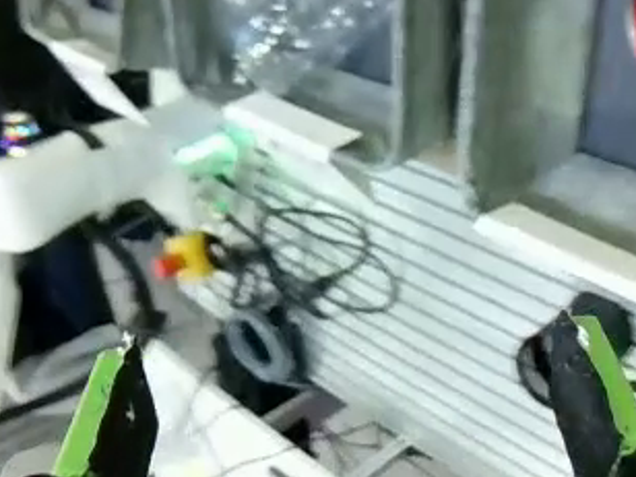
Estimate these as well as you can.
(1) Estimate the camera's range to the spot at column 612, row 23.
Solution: 17.7 inches
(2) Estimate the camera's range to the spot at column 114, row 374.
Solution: 5.3 inches
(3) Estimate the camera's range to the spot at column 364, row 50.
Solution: 24.4 inches
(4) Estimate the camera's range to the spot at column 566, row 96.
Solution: 19.0 inches
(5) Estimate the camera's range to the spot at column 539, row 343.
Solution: 27.1 inches
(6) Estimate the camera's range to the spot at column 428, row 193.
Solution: 32.7 inches
